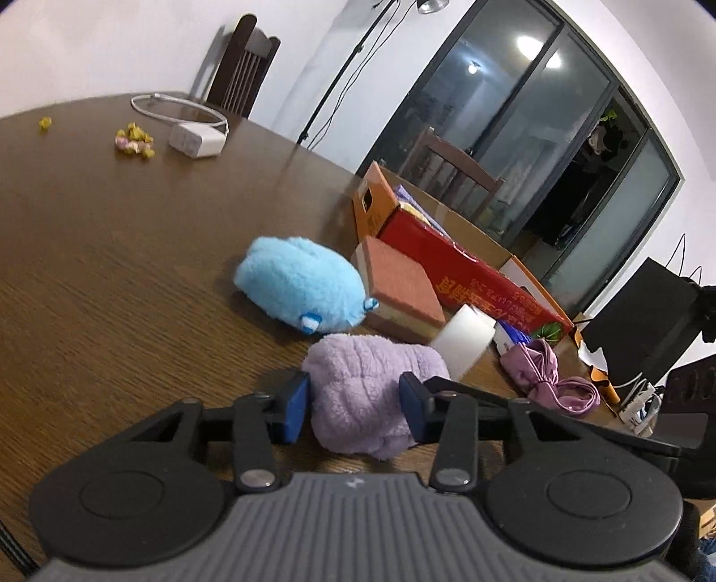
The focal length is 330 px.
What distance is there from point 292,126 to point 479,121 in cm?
121.1

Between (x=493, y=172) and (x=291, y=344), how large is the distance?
7.596 ft

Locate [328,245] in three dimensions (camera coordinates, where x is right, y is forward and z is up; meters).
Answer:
(-0.028, 0.342, 0.056)

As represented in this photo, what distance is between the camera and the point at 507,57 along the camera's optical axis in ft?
5.295

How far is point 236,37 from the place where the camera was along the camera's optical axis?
1.863ft

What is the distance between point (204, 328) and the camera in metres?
0.171

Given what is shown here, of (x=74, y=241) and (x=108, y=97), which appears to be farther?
(x=108, y=97)

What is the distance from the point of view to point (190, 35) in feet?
1.544

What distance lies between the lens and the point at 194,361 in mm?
151

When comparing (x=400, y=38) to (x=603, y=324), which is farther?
(x=400, y=38)

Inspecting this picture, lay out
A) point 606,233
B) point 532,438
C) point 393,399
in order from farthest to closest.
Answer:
1. point 606,233
2. point 393,399
3. point 532,438

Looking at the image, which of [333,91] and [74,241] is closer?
[74,241]

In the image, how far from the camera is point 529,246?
3.398 m

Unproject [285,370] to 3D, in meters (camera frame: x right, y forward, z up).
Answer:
(-0.039, 0.182, -0.040)

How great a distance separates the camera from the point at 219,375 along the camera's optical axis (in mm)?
154

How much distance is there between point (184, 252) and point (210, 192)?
11.3 centimetres

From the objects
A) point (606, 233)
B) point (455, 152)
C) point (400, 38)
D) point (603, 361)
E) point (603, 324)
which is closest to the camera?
point (603, 361)

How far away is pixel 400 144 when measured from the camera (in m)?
2.005

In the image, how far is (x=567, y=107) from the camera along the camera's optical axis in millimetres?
1747

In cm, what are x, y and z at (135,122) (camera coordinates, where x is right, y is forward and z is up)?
(-29.4, 32.8, 23.5)

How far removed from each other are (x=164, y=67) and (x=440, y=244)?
0.646 m

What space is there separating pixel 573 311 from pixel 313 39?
9.540 feet

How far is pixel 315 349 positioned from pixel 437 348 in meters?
0.103
